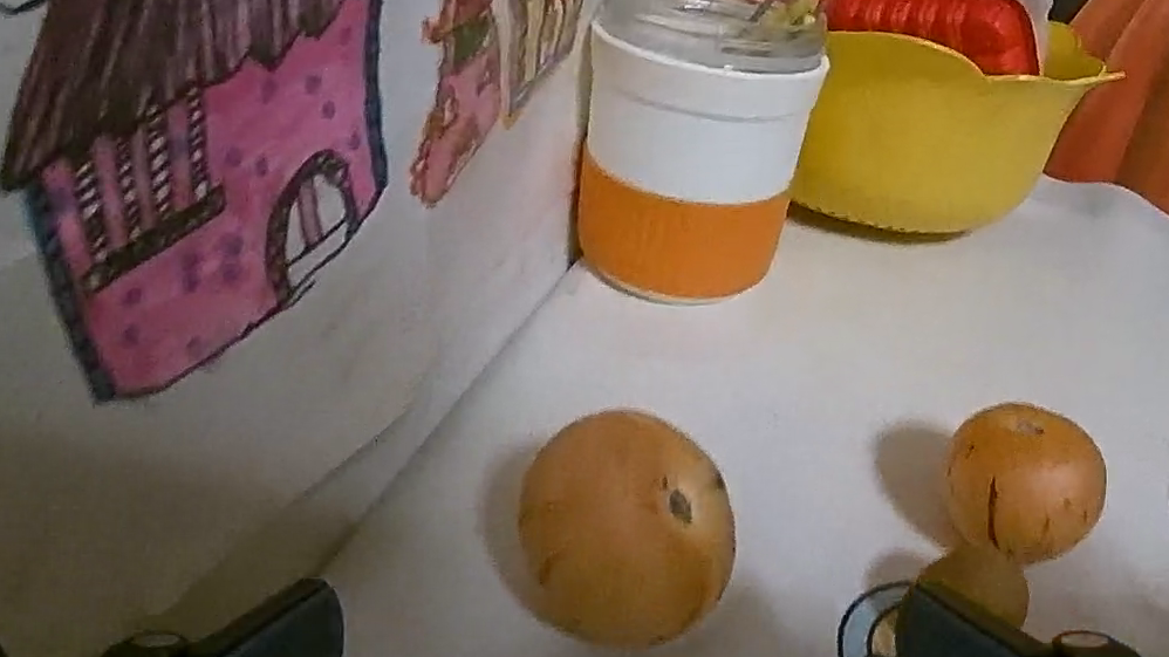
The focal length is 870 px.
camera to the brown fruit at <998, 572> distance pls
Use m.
0.190 m
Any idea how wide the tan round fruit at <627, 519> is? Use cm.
4.6 cm
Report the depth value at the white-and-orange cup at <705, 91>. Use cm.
26.6 cm
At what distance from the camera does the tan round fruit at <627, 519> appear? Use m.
0.171 m
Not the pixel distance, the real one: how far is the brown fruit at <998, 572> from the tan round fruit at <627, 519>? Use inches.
3.7 in
